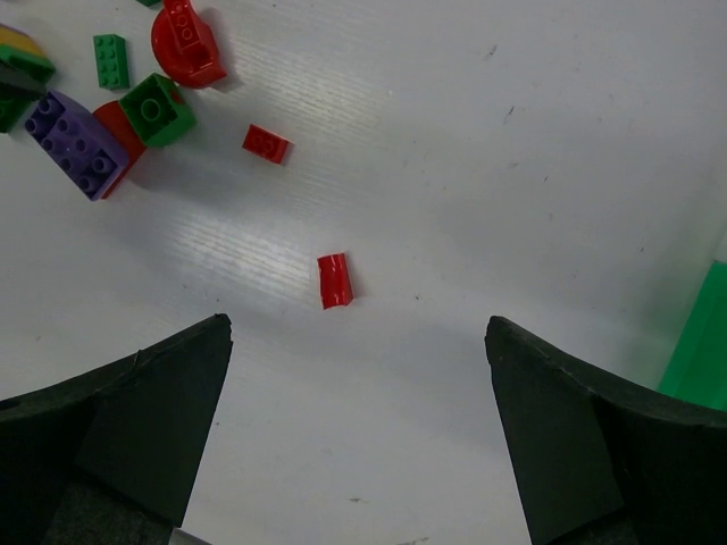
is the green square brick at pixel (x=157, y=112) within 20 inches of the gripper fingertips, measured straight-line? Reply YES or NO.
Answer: YES
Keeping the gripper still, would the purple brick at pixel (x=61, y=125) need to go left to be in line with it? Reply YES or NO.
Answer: NO
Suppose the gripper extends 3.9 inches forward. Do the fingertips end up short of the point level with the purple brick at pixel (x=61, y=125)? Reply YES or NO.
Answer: YES
